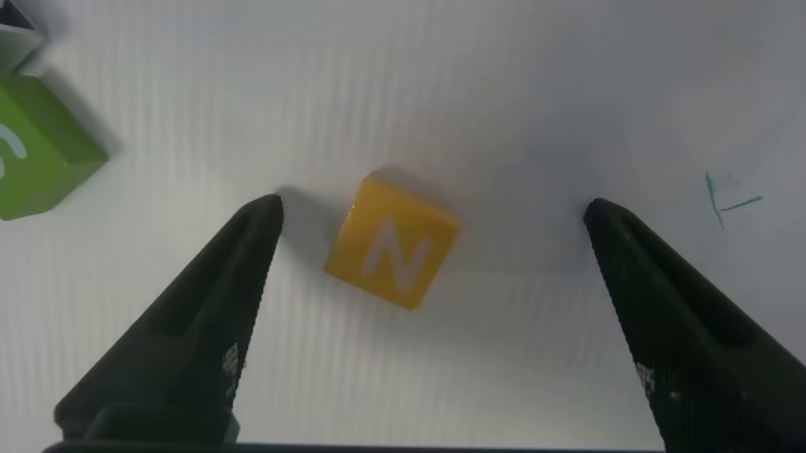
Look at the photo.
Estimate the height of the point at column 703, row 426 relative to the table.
Approx. 56 mm.
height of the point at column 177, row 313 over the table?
Approx. 51 mm.
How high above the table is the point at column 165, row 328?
Approx. 55 mm.
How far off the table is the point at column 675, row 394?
Approx. 48 mm.
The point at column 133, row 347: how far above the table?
Approx. 61 mm.
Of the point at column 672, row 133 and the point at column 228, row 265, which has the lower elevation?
The point at column 672, row 133.
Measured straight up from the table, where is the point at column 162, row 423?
Approx. 71 mm.
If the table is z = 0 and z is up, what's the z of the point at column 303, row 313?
Approx. 0 mm.
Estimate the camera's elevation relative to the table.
Approx. 123 mm.
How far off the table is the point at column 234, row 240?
Approx. 28 mm.
